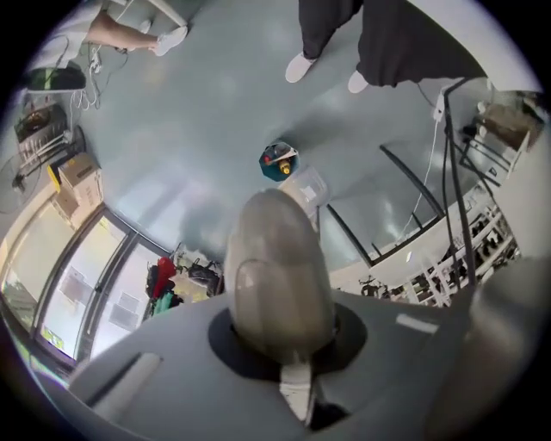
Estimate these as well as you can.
Say how far the surface at (161, 260) is from the floor at pixel (199, 120). Report lengths in mm.
Answer: approximately 1821 mm
At what distance from the camera does the surface at (225, 212) appear, in mm?
Answer: approximately 1271 mm
please estimate depth for the surface at (195, 232)
Report lengths in mm.
Answer: approximately 1519 mm
